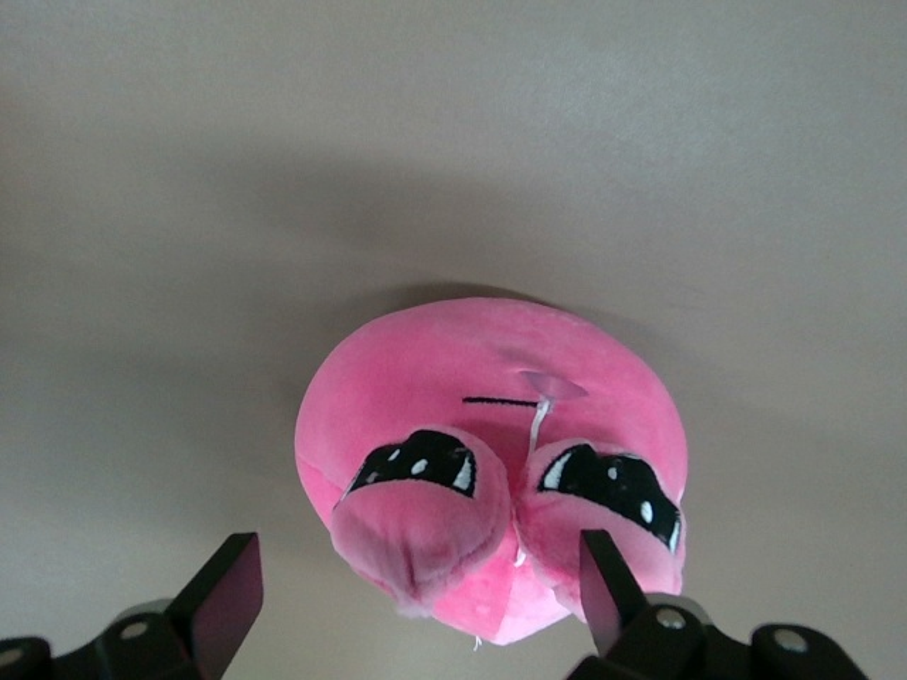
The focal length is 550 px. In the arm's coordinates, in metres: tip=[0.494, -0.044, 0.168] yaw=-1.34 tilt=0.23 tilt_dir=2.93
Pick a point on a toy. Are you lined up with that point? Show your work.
Toy: at (489, 475)
Going straight down, the gripper lands at: (420, 541)
Error right in the picture ≈ 0.020 m
Error up in the picture ≈ 0.009 m
Picture right, in the arm's axes = (cos(yaw), sin(yaw)) = (cos(-1.34), sin(-1.34)) = (0.229, -0.973)
Picture up, in the arm's axes = (-sin(yaw), cos(yaw)) = (0.973, 0.229)
Move = error right × picture right + error up × picture up = 0.020 × (0.229, -0.973) + 0.009 × (0.973, 0.229) = (0.013, -0.017) m
Target = tip + move = (0.494, -0.044) + (0.013, -0.017) = (0.507, -0.061) m
Distance to move = √(0.013² + (-0.017)²) = 0.021 m
Lined up (within 0.02 m)? 0.021 ≥ 0.02, so no
